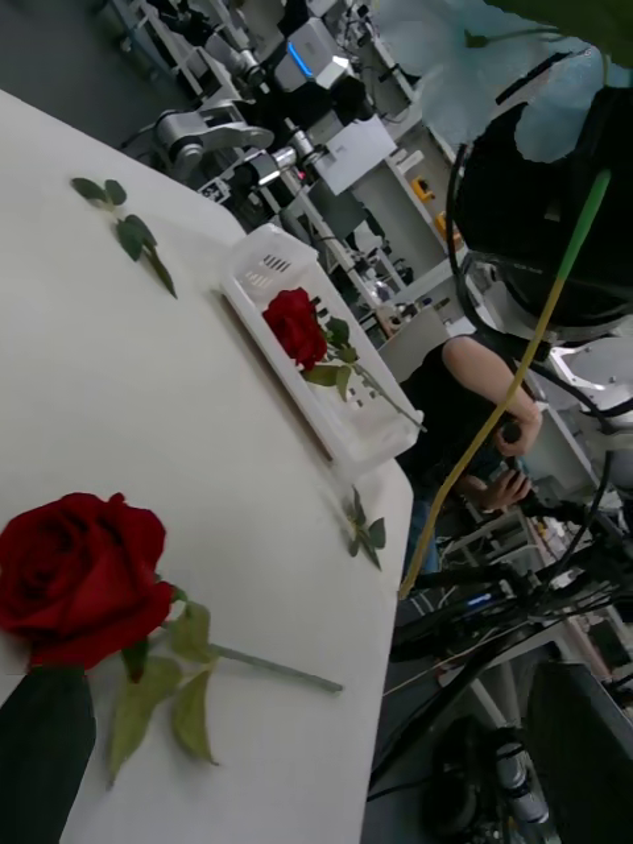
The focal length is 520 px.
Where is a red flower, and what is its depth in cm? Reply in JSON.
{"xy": [78, 578], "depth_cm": 22.2}
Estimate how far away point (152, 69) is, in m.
4.611
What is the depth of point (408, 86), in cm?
552.3
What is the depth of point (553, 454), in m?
5.421
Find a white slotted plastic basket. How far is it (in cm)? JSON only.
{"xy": [361, 431], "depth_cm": 93.2}
